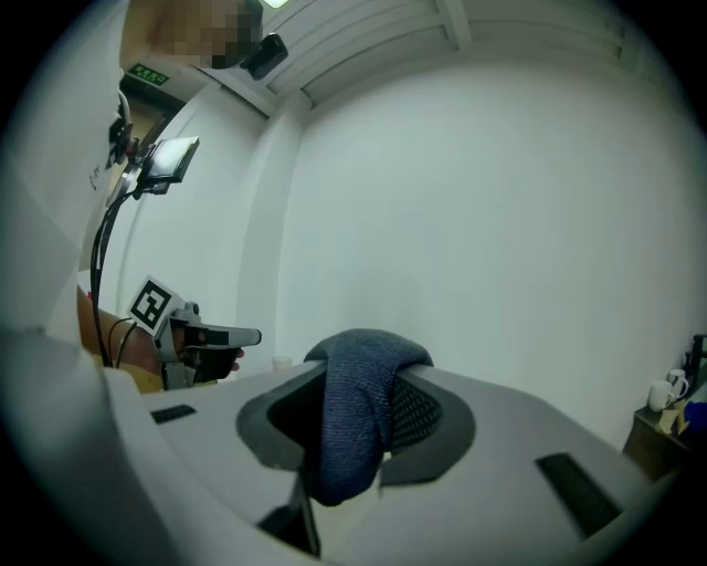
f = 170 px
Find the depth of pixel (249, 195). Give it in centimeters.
It's 77.0 centimeters away.
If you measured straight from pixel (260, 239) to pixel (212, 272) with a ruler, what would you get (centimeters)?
Around 38.8 centimeters, point to point.
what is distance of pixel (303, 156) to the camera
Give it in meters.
0.943 meters or so.
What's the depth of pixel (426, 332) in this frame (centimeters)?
Roughly 43.9 centimeters.
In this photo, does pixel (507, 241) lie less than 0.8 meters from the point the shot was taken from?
Yes
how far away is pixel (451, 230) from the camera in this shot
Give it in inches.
The camera is 17.6 inches from pixel (451, 230).
